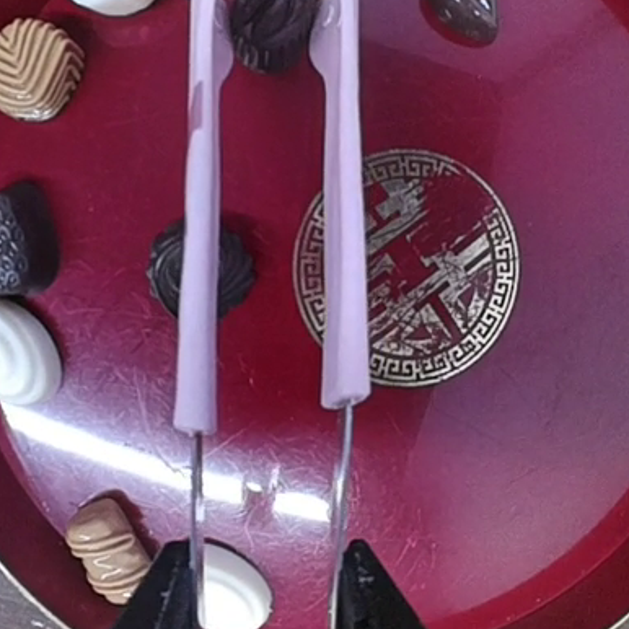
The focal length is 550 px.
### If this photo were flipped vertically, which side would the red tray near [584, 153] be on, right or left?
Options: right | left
right

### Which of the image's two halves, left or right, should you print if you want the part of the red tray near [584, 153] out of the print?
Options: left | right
left

